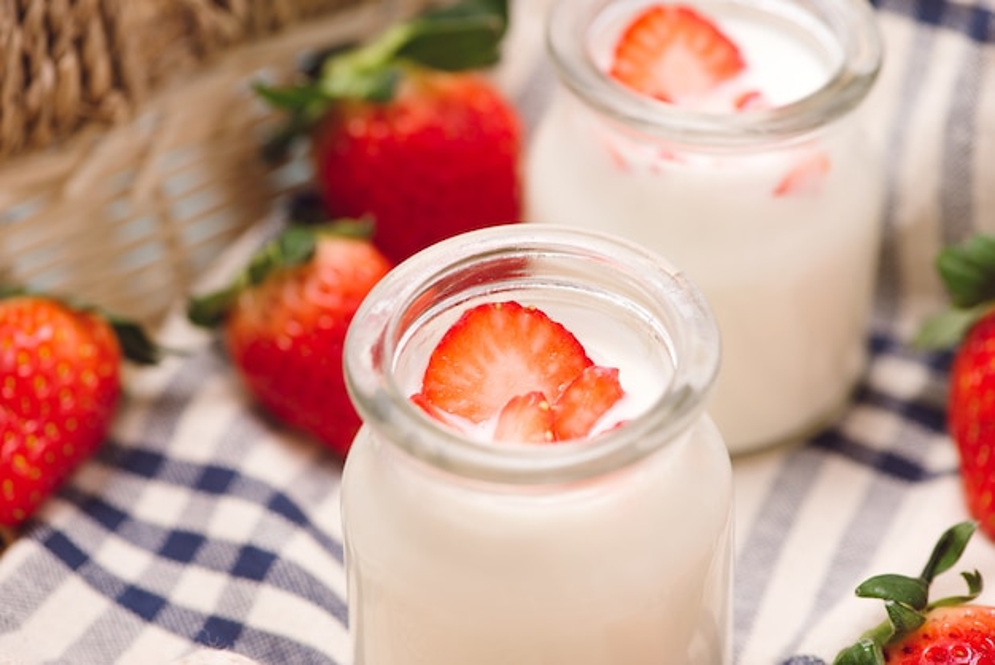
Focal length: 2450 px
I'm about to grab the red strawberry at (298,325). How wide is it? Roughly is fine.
It's about 4 cm across.
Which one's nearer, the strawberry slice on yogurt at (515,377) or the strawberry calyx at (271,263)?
The strawberry slice on yogurt is closest.
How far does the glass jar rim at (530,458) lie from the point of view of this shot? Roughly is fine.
Approximately 33 cm.
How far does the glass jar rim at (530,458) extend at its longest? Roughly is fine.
About 5 cm, I think.
